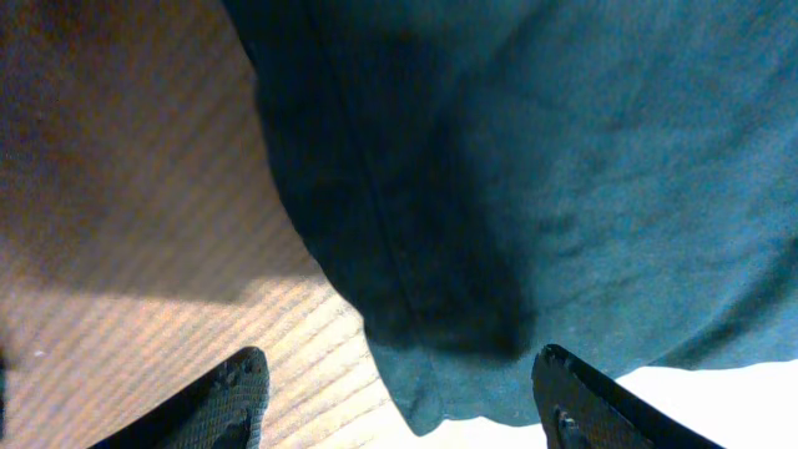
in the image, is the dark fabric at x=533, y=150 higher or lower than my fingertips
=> The dark fabric at x=533, y=150 is higher in the image.
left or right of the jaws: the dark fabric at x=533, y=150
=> From what I can see, right.
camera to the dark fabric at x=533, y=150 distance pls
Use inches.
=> I'd say 3.6in.
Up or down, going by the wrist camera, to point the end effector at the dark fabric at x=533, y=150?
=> It has to go up to point at the dark fabric at x=533, y=150.
